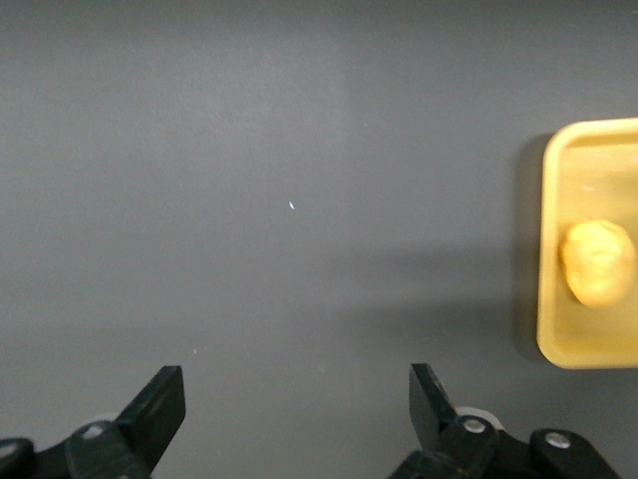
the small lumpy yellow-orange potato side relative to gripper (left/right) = Right
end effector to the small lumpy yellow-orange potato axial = 212 millimeters
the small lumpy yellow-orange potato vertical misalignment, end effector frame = 38 millimeters up
